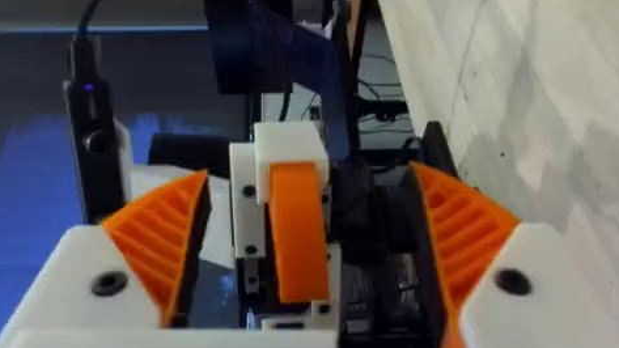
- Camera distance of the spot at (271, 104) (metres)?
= 2.34
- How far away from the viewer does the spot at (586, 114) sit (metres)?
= 0.27
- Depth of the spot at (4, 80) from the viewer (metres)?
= 3.26
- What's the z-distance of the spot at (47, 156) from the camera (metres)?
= 2.99
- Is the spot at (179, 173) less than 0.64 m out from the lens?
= Yes.
